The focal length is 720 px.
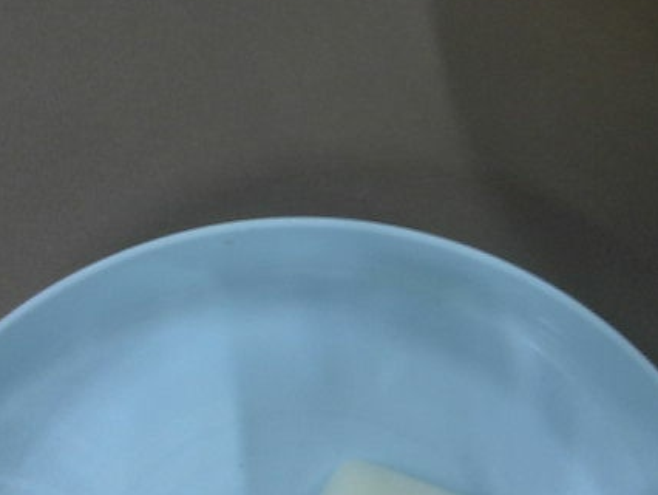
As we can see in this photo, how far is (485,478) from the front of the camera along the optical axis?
15.5 centimetres

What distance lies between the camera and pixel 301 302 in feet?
0.501

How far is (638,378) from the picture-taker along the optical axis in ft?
0.452

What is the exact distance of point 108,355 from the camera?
152 mm

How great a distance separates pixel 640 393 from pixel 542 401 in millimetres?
20

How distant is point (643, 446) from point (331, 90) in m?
0.098

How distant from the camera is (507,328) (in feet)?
0.484

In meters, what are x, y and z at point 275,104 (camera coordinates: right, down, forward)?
(-0.012, -0.031, 0.156)

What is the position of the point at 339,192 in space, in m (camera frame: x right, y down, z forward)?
(0.002, -0.012, 0.157)

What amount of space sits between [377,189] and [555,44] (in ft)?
0.163

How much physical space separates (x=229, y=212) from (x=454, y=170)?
5.0cm

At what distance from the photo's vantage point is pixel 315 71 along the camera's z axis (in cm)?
15.6

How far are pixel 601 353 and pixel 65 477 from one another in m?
0.114

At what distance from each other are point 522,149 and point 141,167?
0.272 ft

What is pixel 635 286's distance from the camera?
6.19 inches

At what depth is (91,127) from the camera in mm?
156

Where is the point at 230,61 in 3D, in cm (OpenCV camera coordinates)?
(-2.1, -4.0, 15.6)

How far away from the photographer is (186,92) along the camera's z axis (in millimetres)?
156
